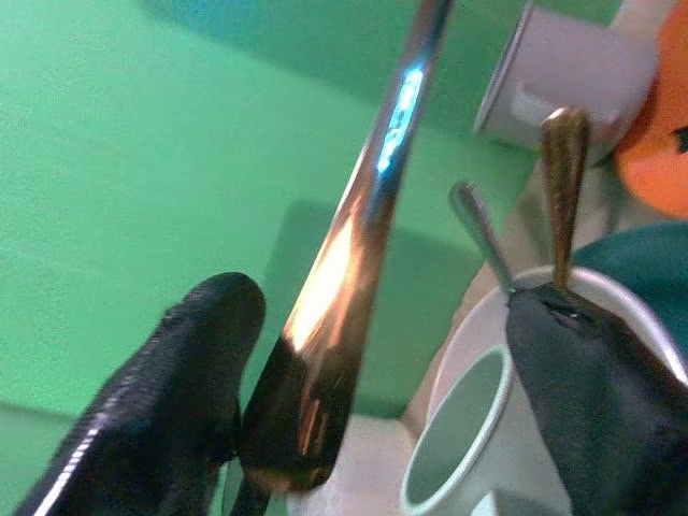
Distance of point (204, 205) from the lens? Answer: Looks like 32.0 cm.
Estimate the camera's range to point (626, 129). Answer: Approximately 24.5 cm.
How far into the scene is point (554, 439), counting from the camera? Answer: It's roughly 8.0 cm from the lens.
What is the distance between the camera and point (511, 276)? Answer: The depth is 23.1 cm.
